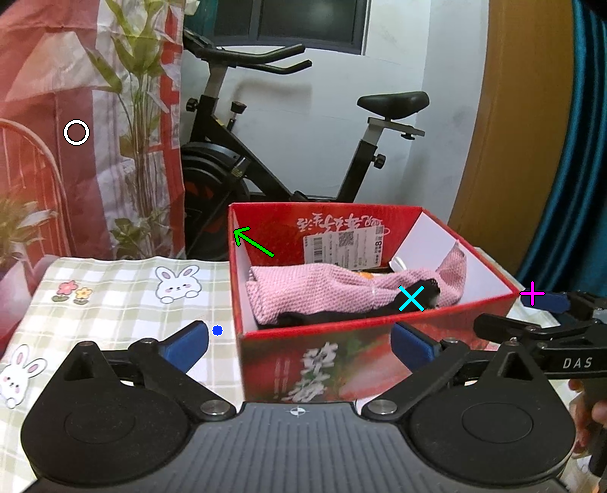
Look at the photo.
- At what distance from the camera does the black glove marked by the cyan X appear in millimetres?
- Relative to the camera, the black glove marked by the cyan X sits at a depth of 284 millimetres.
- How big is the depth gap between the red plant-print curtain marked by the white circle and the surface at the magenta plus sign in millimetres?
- The extra depth of the red plant-print curtain marked by the white circle over the surface at the magenta plus sign is 180 millimetres.
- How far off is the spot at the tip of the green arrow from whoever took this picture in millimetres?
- The spot at the tip of the green arrow appears at a camera distance of 319 millimetres.
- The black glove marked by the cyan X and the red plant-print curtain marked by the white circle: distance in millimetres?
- distance from the black glove marked by the cyan X to the red plant-print curtain marked by the white circle is roughly 640 millimetres
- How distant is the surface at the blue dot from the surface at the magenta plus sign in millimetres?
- The distance of the surface at the magenta plus sign from the surface at the blue dot is about 367 millimetres.
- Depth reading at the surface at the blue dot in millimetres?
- The distance from the camera to the surface at the blue dot is 344 millimetres.
